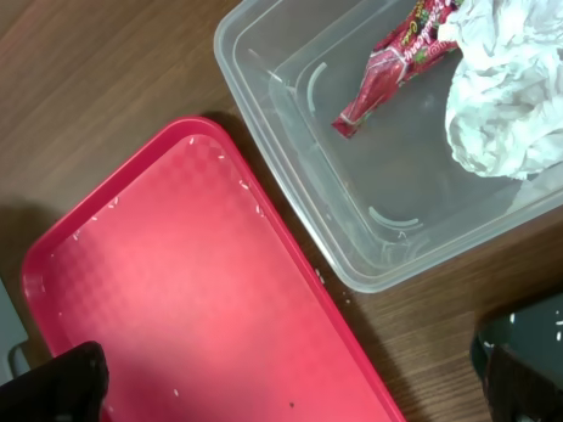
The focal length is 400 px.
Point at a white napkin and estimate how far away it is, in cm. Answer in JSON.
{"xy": [542, 73], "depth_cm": 25.3}
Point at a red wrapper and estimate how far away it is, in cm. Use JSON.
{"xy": [398, 55], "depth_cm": 28.2}
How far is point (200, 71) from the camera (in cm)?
35.7
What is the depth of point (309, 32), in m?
0.301
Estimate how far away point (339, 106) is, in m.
0.315
